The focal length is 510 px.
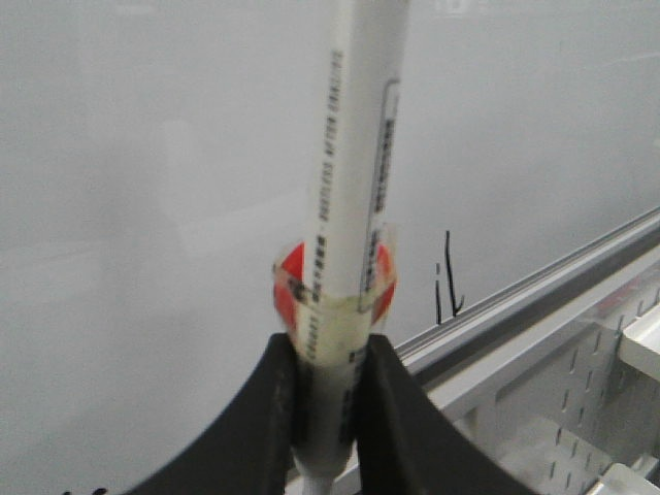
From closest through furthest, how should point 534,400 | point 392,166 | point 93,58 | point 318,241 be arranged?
point 318,241, point 93,58, point 392,166, point 534,400

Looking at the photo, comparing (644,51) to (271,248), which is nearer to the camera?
(271,248)

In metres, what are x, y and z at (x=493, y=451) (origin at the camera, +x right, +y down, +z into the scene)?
(0.119, 0.164, 0.375)

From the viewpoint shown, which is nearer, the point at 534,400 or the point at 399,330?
the point at 399,330

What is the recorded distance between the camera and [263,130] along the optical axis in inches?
6.96

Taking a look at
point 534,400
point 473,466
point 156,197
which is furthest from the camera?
point 534,400

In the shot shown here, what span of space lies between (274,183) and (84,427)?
10.3cm

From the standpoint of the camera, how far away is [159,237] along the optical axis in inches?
6.49

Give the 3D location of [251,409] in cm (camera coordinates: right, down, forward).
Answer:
(-1.3, 2.9, 8.1)

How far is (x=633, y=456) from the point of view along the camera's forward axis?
0.661m

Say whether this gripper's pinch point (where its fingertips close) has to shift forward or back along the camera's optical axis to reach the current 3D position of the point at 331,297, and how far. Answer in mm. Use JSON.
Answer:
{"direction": "back", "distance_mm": 19}

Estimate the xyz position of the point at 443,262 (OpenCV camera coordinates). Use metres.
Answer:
(0.059, 0.019, 0.266)

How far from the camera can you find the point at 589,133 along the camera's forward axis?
0.322 meters

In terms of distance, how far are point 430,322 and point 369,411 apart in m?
0.187

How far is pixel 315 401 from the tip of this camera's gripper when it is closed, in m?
0.012

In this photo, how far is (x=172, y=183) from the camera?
16.2 centimetres

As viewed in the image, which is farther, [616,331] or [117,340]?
[616,331]

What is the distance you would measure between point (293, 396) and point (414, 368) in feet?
0.609

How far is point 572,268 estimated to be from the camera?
1.153 feet

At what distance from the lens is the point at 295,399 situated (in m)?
0.097

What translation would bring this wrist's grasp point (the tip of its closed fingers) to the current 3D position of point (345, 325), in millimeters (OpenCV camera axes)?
(3, -14, -17)

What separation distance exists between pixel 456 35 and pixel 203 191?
0.430 ft

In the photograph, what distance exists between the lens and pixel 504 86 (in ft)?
0.833

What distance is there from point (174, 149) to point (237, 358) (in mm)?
87

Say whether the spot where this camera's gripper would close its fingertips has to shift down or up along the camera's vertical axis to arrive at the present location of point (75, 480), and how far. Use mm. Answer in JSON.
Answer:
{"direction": "down", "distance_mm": 52}

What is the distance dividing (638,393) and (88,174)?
64.2 centimetres

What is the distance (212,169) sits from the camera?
0.556 feet
